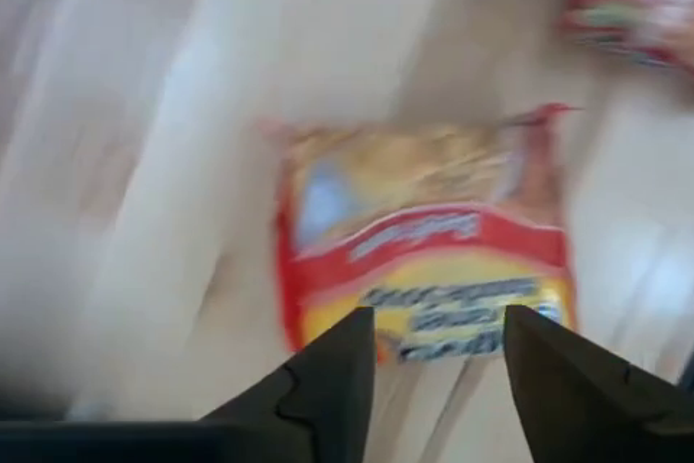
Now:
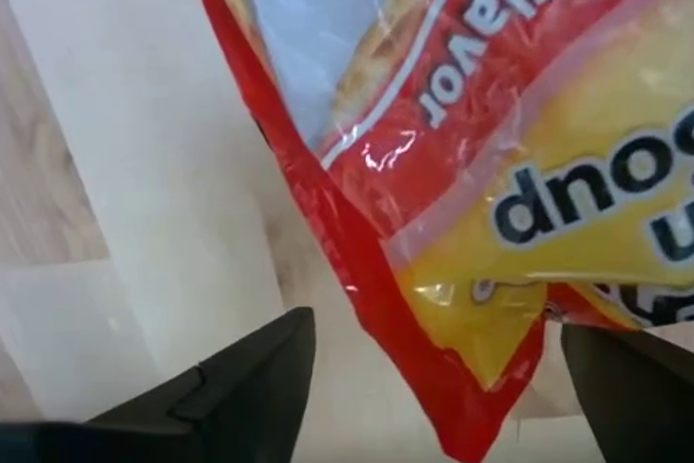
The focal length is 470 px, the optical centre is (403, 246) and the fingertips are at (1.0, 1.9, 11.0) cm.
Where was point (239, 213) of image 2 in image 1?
[207, 246]
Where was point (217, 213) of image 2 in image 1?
[199, 239]
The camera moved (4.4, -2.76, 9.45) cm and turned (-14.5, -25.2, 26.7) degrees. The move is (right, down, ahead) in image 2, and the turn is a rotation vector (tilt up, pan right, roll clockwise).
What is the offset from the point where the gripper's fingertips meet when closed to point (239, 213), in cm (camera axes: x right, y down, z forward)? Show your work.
Same point in image 1: (207, 246)
Lens distortion: small
Without the rotation = (207, 246) rotated by (14.5, 25.2, -26.7) degrees = (409, 169)
Shift in x = 409 − 239 = 170 px
Pixels from centre = 409 − 403 = 6 px
Depth = (focal length × move right − pixels from centre × move ahead) / shift = (470 × 4.4 − 6 × 9.45) / 170 = (2068 − 56.7) / 170 = 2011.3 / 170 = 11.8 cm
Right of the camera = (x − centre x) × depth / focal length = (239 − 403) × 11.8 / 470 = -4.1 cm
Down from the camera = (y − centre y) × depth / focal length = (213 − 246) × 11.8 / 470 = -0.8 cm
Offset = (right, down, depth) − fingertips = (-4.1, -0.8, 11.8) − (1.0, 1.9, 11.0) = (-5.1, -2.7, 0.8) cm
Is that point where the fingertips would close? no
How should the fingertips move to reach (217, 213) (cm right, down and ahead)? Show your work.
Same point in image 1: (199, 239)
Lens distortion: small
Without the rotation = (199, 239) rotated by (14.5, 25.2, -26.7) degrees = (400, 167)
Shift in x = 400 − 217 = 183 px
Pixels from centre = 400 − 403 = -3 px
Depth = (focal length × move right − pixels from centre × move ahead) / shift = (470 × 4.4 − (-3) × 9.45) / 183 = (2068 − (-28.35)) / 183 = 2096.35 / 183 = 11.5 cm
Right of the camera = (x − centre x) × depth / focal length = (217 − 403) × 11.5 / 470 = -4.6 cm
Down from the camera = (y − centre y) × depth / focal length = (213 − 246) × 11.5 / 470 = -0.8 cm
Offset = (right, down, depth) − fingertips = (-4.6, -0.8, 11.5) − (1.0, 1.9, 11.0) = (-5.6, -2.7, 0.5) cm
Is that point where the fingertips would close? no
